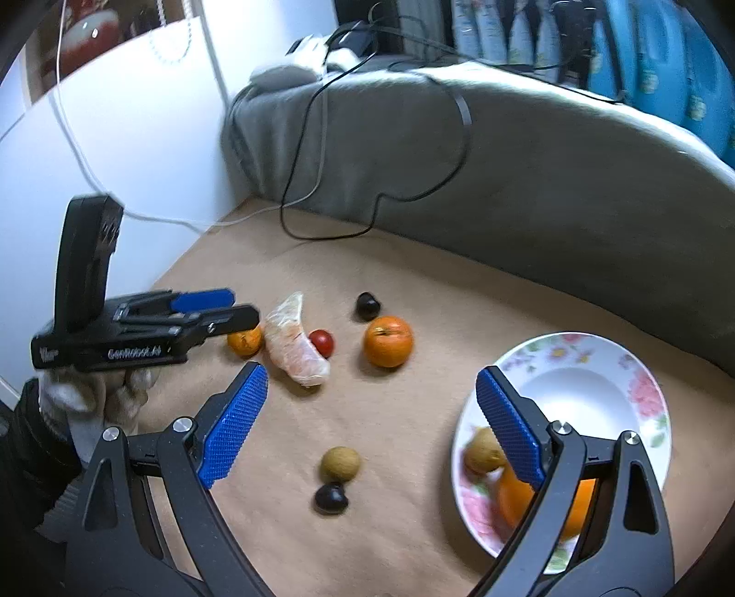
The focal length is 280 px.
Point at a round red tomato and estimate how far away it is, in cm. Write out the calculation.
Location: (322, 340)
Edge pixels: (314, 330), (332, 352)
Size in pixels = sqrt((332 - 314)^2 + (352 - 330)^2) = 28 px
True size ≈ 2.5 cm
Distance = focal length * true size / size in pixels = 280 * 2.5 / 28 = 25.0 cm
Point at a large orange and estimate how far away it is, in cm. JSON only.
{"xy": [514, 494], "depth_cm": 10.8}
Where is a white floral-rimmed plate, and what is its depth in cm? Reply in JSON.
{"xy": [583, 380], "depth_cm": 16.8}
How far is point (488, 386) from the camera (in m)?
0.099
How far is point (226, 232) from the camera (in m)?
0.425
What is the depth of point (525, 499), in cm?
10.0
